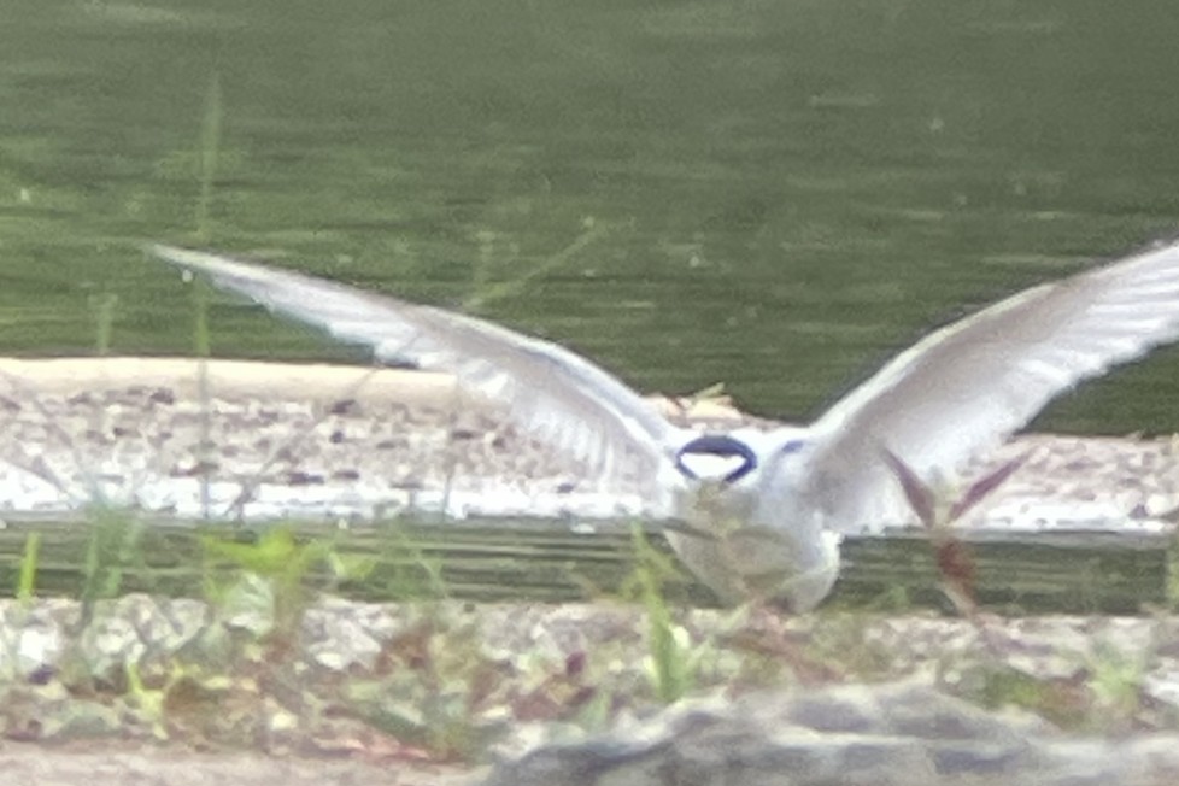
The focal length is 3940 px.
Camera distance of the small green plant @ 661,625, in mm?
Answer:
1478 mm from the camera.
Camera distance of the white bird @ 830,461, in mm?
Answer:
1555 mm from the camera.
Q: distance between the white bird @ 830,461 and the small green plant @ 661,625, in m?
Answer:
Around 0.117 m.
